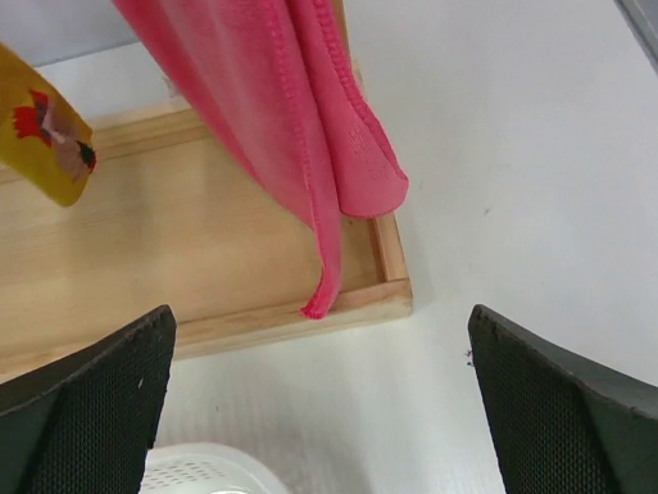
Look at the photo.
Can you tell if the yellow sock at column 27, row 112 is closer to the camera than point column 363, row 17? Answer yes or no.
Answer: yes
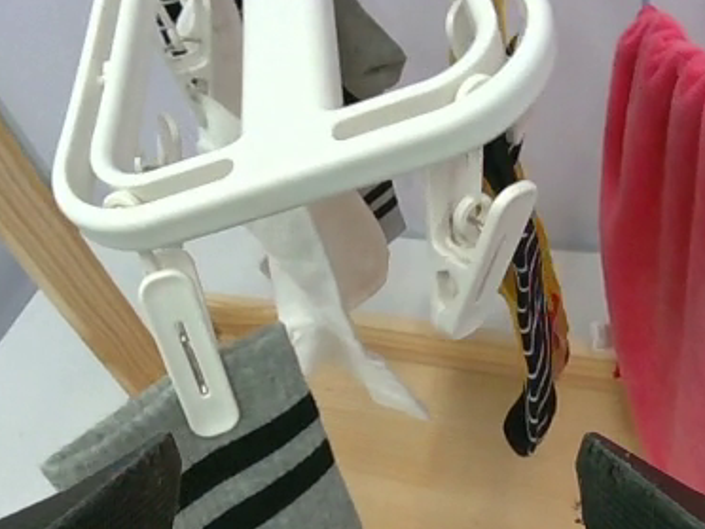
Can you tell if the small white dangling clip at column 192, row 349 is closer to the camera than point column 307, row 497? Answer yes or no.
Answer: yes
